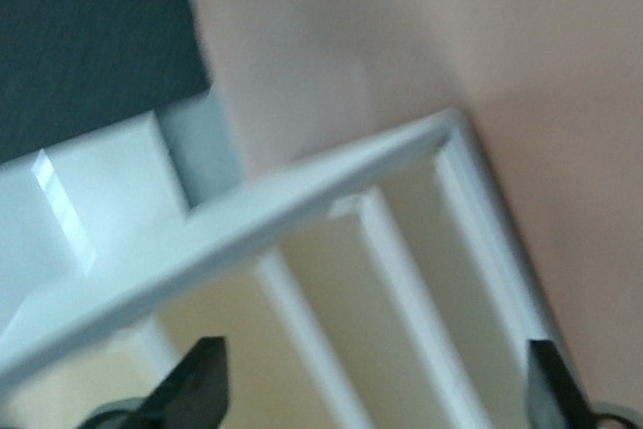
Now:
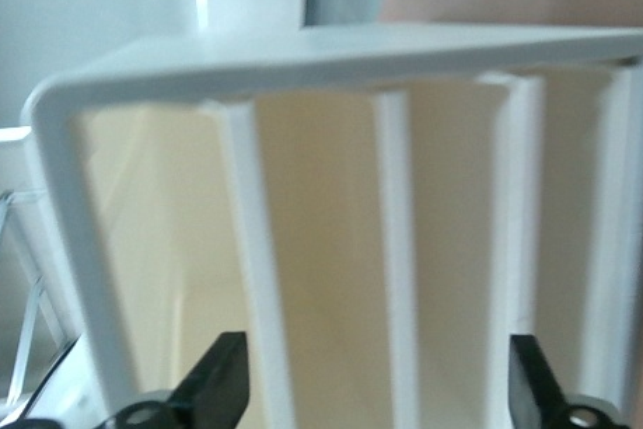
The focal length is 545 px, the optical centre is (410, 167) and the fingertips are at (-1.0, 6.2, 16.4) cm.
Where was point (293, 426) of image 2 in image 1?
out of view
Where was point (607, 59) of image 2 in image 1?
[423, 148]
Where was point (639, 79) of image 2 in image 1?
[453, 152]
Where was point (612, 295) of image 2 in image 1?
[521, 324]
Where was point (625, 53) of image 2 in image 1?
[434, 138]
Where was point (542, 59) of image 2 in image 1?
[376, 170]
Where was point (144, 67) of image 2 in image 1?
[50, 333]
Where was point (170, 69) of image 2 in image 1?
[73, 324]
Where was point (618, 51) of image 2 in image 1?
[428, 139]
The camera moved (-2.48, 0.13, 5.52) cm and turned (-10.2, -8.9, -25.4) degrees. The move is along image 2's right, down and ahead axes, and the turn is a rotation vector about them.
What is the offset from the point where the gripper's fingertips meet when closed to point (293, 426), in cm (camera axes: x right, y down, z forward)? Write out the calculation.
Same point in image 1: out of view, so can't triangulate
Estimated depth: about 25.3 cm
Right of the camera: about -5.5 cm
Down from the camera: about 12.2 cm
From the fingertips = (right, down, depth) - fingertips = (-5.5, 12.2, 25.3) - (-1.0, 6.2, 16.4) = (-4.5, 6.0, 8.9) cm
Between the fingers? no
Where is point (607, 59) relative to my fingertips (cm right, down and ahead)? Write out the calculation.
Same point in image 1: (423, 148)
Lens distortion: small
Without the rotation = (423, 148) rotated by (10.2, 8.9, 25.4) degrees = (536, 78)
Parallax in x = 536 - 607 = -71 px
Pixels from centre = 536 - 410 = 126 px
Depth = (focal length * move right - pixels from centre * move ahead) / parallax = (545 * (-2.48) - 126 * 5.52) / (-71) = (-1351.6 - 695.52) / (-71) = -2047.12 / (-71) = 28.8 cm
Right of the camera = (x - centre x) * depth / focal length = (607 - 410) * 28.8 / 545 = 10.4 cm
Down from the camera = (y - centre y) * depth / focal length = (59 - 167) * 28.8 / 545 = -5.7 cm
From the fingertips = (right, down, depth) - fingertips = (10.4, -5.7, 28.8) - (-1.0, 6.2, 16.4) = (11.4, -11.9, 12.4) cm
Between the fingers? no
